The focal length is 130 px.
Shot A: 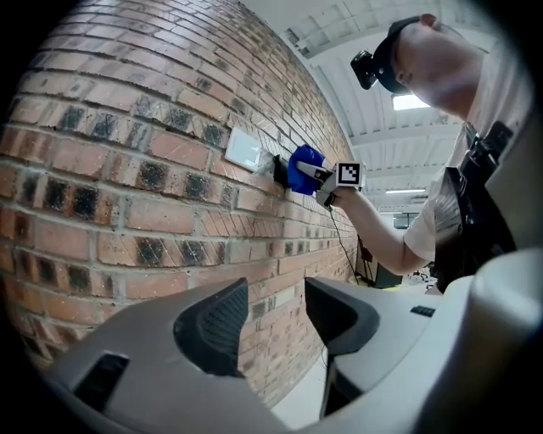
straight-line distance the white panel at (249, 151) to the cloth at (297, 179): 0.163 meters
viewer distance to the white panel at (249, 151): 0.289 meters
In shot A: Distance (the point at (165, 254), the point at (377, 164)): 3.876 meters
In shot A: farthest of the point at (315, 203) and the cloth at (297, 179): the point at (315, 203)
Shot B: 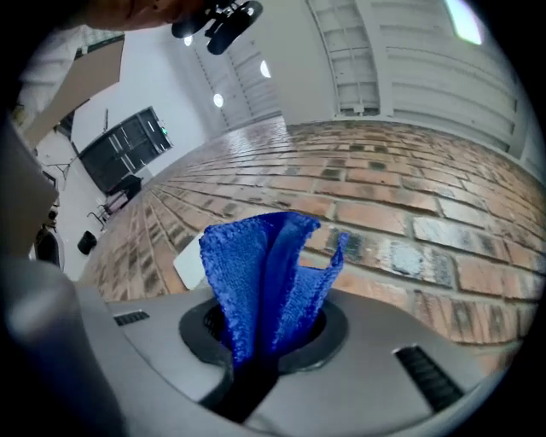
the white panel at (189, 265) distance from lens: 0.209 meters
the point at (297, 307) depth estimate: 0.063 meters
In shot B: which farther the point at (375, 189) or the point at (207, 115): the point at (207, 115)
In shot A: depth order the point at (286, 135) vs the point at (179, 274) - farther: the point at (286, 135)
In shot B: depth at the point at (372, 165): 0.254 meters
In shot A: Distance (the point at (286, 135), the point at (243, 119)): 0.192 meters
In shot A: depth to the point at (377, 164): 2.533 meters
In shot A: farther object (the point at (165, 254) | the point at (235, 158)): the point at (235, 158)
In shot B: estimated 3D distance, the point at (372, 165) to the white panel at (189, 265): 0.452 meters
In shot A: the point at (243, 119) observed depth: 0.280 meters
